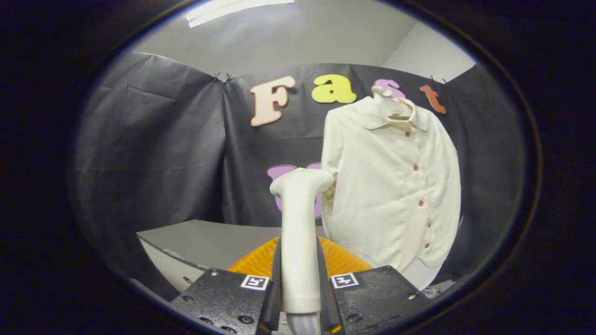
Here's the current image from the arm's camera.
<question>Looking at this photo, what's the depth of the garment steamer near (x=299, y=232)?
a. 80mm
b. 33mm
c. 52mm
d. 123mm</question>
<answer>d.</answer>
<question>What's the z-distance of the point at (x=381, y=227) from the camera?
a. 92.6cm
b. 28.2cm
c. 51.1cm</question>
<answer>b.</answer>
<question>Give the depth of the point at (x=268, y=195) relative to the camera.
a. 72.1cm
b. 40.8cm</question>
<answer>a.</answer>
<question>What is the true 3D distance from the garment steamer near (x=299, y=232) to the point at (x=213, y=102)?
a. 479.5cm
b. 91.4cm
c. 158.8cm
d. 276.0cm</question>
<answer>b.</answer>
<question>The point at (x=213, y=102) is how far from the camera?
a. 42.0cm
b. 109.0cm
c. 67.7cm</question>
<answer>c.</answer>
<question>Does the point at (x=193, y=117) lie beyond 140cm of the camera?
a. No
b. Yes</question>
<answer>a.</answer>
